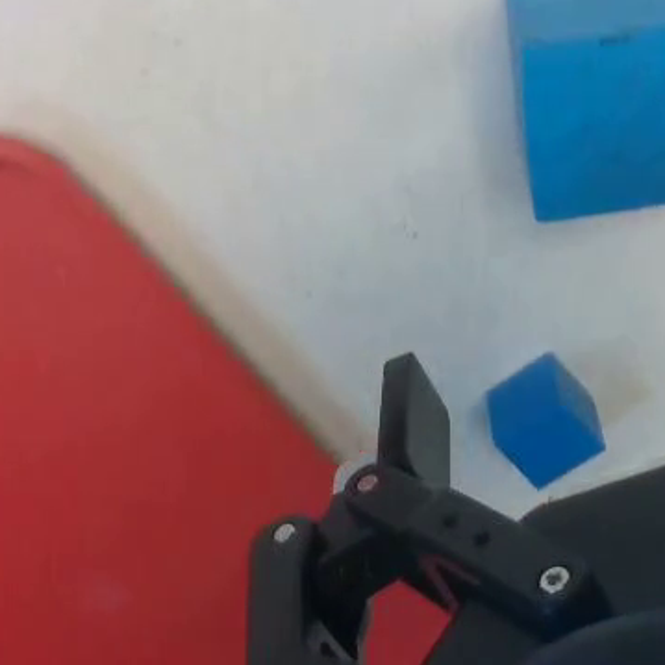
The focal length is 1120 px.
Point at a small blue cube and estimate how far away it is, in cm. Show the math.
Location: (545, 417)
Edges: (514, 375), (572, 467)
Size in pixels = √((572 − 514)² + (467 − 375)²) = 109 px
Physical size ≈ 3.8 cm
Depth = focal length × physical size / size in pixels = 1120 × 3.8 / 109 = 39.0 cm
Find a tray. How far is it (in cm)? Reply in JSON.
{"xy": [21, 475], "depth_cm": 42.4}
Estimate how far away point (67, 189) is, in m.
0.34
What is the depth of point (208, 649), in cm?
49.3
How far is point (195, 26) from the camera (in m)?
0.32
